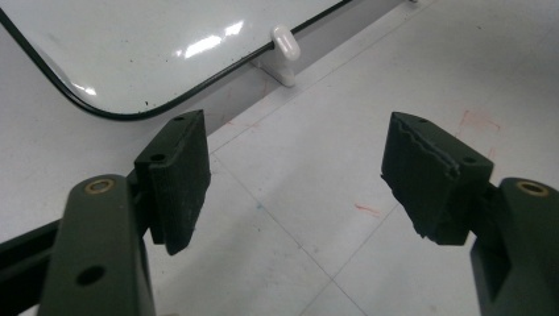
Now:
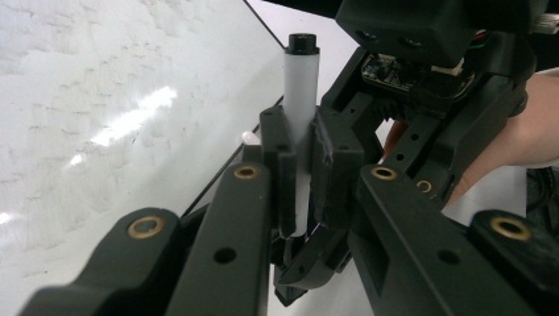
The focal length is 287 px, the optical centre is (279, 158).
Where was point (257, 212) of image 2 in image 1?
on the gripper
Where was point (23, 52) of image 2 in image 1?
out of view
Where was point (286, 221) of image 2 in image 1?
on the gripper
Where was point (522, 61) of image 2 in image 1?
out of view
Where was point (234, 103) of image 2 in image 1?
out of view
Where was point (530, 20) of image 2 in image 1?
out of view
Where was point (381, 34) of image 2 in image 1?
moved
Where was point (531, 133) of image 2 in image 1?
out of view
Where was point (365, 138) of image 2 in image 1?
moved
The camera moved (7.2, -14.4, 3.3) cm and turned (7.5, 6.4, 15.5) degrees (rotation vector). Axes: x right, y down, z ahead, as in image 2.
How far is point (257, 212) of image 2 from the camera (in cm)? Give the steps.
Same point in image 1: it moves with the camera, so can't triangulate
Estimated depth ≈ 6.5 cm
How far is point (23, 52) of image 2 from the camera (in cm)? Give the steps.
Same point in image 1: out of view, so can't triangulate
Estimated depth ≈ 16.6 cm
